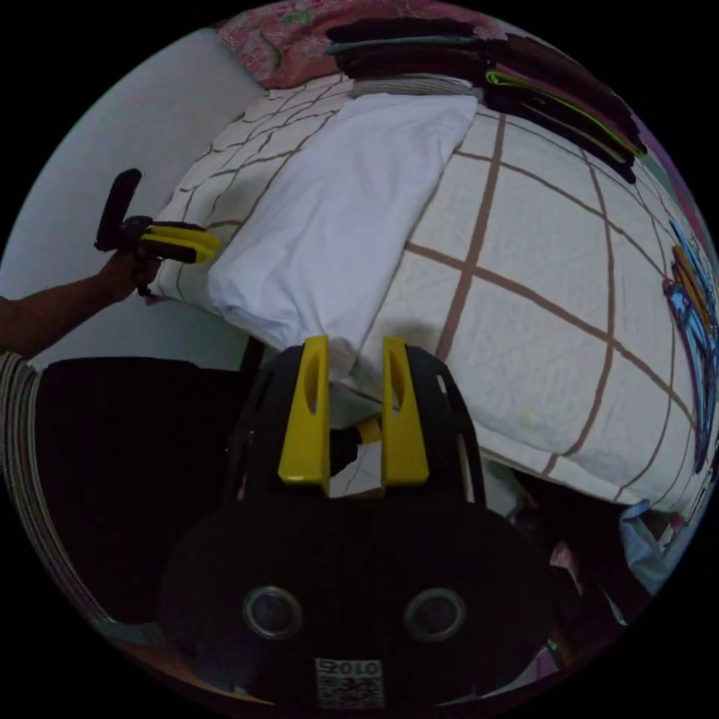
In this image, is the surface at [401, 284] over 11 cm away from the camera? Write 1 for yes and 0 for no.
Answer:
1
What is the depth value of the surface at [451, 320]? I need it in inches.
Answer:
9.9 in
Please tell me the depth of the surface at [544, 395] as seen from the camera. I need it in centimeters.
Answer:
20.7 cm
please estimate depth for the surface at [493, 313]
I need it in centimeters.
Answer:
23.5 cm
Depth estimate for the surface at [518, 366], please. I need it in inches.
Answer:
8.7 in
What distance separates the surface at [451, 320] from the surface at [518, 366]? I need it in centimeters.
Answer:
10.5 cm
